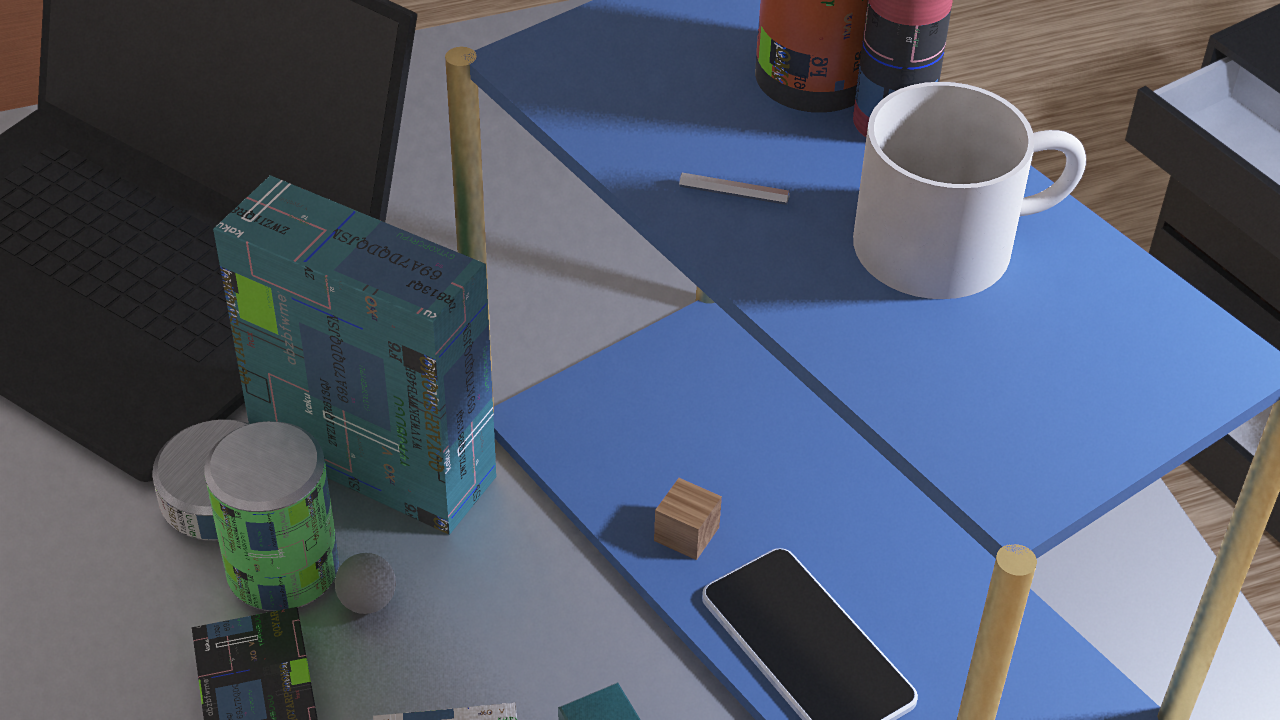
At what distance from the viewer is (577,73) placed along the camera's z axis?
1.155 m

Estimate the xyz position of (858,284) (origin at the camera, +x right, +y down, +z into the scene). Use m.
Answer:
(0.115, -0.040, 1.036)

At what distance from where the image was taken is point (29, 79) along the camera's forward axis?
8.096 feet

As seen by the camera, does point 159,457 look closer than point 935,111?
No

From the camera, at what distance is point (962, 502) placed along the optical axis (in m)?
0.934

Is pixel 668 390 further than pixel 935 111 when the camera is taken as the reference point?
Yes

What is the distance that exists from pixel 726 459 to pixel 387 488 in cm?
23.4

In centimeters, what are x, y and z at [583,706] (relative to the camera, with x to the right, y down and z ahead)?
(-3.4, 20.9, 118.7)

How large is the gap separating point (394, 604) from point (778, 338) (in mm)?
401

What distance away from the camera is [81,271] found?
4.856 ft

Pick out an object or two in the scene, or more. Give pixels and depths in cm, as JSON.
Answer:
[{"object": "laptop", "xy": [157, 188], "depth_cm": 154.7}, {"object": "phone", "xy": [807, 642], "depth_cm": 124.9}]

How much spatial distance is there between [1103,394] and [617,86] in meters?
0.343

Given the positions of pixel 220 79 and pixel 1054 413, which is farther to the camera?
pixel 220 79

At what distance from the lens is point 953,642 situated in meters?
1.261

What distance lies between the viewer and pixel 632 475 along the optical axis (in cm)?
135.3

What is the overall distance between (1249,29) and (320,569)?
146.5 cm

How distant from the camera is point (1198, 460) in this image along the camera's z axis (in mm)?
2400

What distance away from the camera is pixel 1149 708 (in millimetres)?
1229
